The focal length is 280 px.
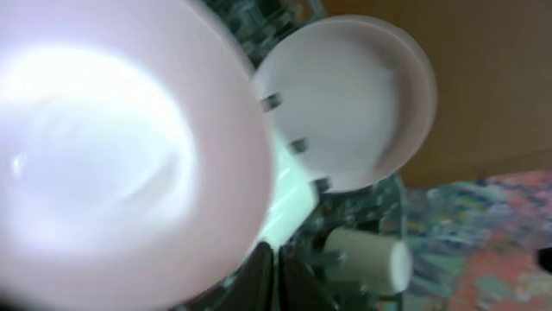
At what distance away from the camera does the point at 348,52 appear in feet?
0.936

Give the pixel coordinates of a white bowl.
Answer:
(113, 155)

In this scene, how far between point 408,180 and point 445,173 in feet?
0.291

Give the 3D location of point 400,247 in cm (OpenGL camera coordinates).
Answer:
(14.4, -10.6, -32.5)

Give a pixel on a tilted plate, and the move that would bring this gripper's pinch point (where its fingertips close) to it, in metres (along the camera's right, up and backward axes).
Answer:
(346, 95), offset (0.079, 0.103, -0.222)

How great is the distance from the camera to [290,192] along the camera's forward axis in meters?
0.206

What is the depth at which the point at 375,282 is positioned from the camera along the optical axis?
0.319 m

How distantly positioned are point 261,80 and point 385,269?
0.245 metres

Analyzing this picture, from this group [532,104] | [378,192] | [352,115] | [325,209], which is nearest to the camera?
[352,115]

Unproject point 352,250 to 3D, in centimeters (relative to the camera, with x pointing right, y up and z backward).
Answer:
(9.3, -11.6, -34.7)

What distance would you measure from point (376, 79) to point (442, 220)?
0.658 metres

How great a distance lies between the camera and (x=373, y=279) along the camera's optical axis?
31.9 cm

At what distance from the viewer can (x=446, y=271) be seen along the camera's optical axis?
872 millimetres

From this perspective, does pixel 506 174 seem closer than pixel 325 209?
No

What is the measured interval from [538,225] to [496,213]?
0.306 ft

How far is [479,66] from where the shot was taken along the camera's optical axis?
0.558 metres

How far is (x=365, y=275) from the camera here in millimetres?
325

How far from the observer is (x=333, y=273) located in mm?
355

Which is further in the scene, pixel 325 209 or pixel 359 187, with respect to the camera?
pixel 325 209
